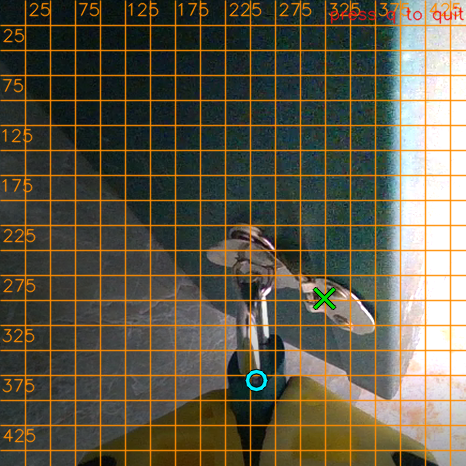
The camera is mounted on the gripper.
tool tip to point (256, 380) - 0.7 inches.
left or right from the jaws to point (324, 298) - Right.
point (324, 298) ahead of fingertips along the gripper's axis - 0.2 inches.
